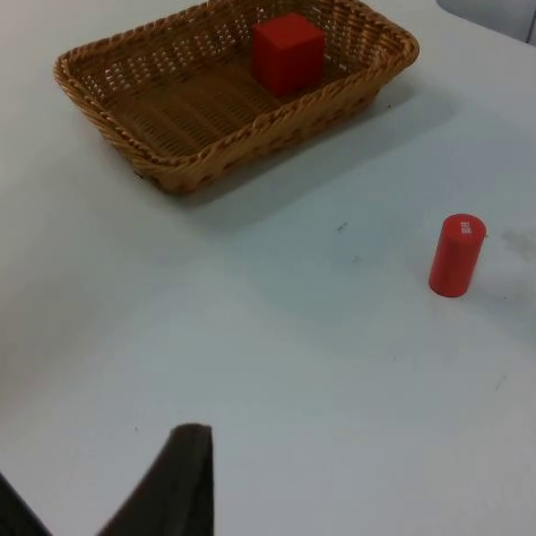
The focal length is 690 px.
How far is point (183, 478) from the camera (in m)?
0.10
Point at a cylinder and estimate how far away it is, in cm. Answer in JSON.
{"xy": [457, 254], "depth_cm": 48.1}
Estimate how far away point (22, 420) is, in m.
0.45
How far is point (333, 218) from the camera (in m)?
0.57
